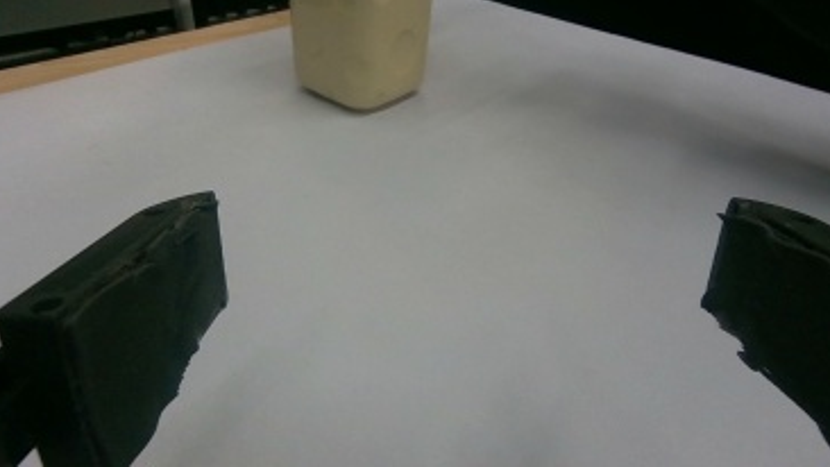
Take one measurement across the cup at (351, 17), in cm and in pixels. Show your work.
True size ~ 9.9 cm
Endpoints: (291, 17), (429, 17)
Size in pixels = 429 - 291 = 138 px
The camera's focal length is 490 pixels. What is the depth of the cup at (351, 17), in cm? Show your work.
Depth = focal length * true size / size in pixels = 490 * 9.9 / 138 = 35.2 cm
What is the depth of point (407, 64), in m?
0.366
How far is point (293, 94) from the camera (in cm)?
38.0
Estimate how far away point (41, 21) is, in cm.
145.5
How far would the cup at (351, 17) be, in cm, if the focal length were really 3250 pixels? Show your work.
Depth = focal length * true size / size in pixels = 3250 * 9.9 / 138 = 233.2 cm
